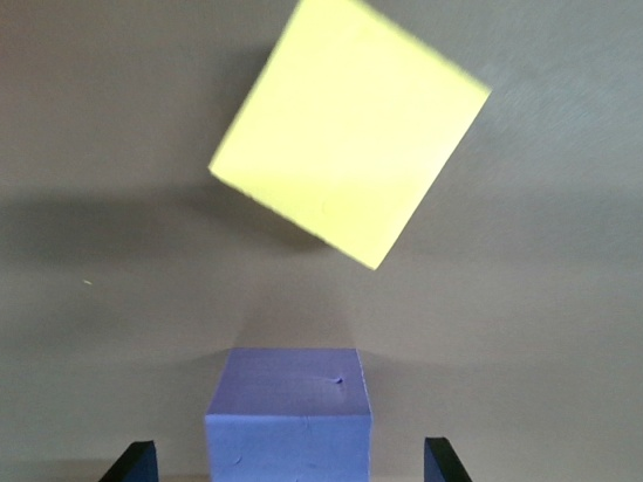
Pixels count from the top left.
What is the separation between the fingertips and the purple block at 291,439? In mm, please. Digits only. 5
